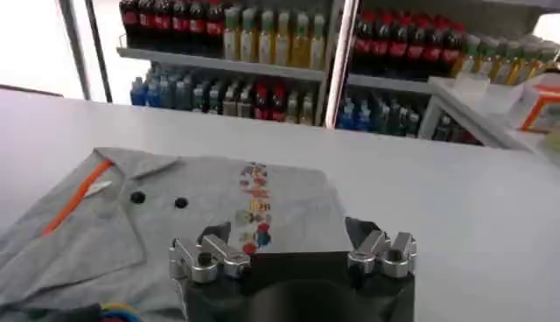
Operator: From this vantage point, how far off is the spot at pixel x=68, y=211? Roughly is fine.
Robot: The camera is 0.27 m from the spot at pixel x=68, y=211.
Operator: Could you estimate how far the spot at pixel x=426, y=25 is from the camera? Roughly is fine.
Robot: That's 1.16 m.
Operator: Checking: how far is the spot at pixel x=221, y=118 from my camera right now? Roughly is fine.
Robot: 0.54 m or so.
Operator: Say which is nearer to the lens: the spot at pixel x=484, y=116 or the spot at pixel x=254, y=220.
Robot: The closer one is the spot at pixel x=254, y=220.
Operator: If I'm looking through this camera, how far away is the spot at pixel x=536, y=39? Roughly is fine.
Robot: Close to 1.21 m.
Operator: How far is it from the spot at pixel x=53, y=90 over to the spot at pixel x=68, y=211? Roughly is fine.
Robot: Just about 2.39 m.
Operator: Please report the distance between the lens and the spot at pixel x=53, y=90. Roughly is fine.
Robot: Depth: 2.07 m.
